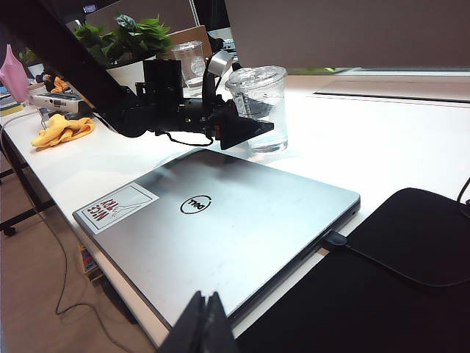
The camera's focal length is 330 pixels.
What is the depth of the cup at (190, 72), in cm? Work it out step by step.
Physical span ≈ 13.4 cm
Edges: (186, 43), (193, 90)
Span in the image = √((193 − 186)² + (90 − 43)²) = 48 px
Depth = focal length × physical span / span in the image = 330 × 13.4 / 48 = 92.1 cm
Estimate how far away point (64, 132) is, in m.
0.919
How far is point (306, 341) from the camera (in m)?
0.238
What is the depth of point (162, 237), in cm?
37.2
